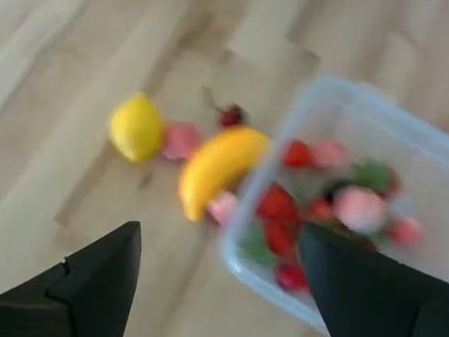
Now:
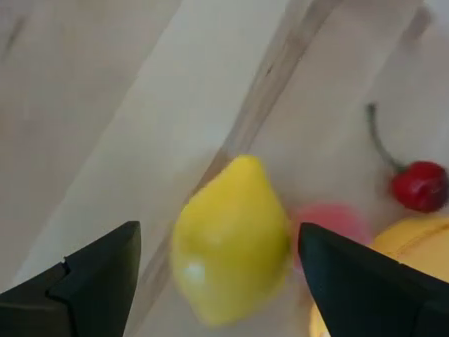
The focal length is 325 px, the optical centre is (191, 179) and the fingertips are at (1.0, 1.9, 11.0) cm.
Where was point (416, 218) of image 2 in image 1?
[232, 132]
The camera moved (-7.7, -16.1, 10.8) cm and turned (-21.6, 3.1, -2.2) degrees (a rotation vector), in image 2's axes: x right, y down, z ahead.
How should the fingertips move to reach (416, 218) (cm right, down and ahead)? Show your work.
Same point in image 1: (232, 132)
Lens distortion: small
Corrected for the turn = (232, 132) rotated by (21.6, -3.1, 2.2) degrees = (223, -5)
Parallax in y = -5 - 218 = -223 px
Pixels from centre = -5 - 179 = -184 px
Depth = (focal length * move down - pixels from centre * move ahead) / parallax = (325 * (-16.1) - (-184) * 10.8) / (-223) = (-5232.5 - (-1987.2)) / (-223) = -3245.3 / (-223) = 14.6 cm
Right of the camera ~ 10.3 cm
Down from the camera ~ 1.8 cm
Offset = (right, down, depth) - fingertips = (10.3, 1.8, 14.6) - (1.0, 1.9, 11.0) = (9.3, -0.1, 3.6) cm
Would closing now pinch that exact spot? no
